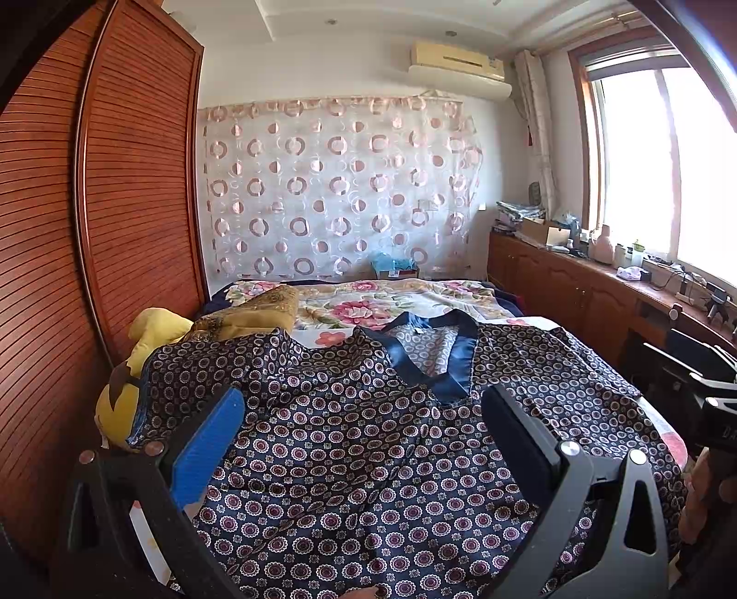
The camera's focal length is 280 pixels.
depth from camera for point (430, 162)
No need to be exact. Point (430, 162) sits about 1.9 m away.
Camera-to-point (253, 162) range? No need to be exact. Looks like 1.8 m.
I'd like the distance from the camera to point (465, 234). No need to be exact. I'd say 2.1 m.
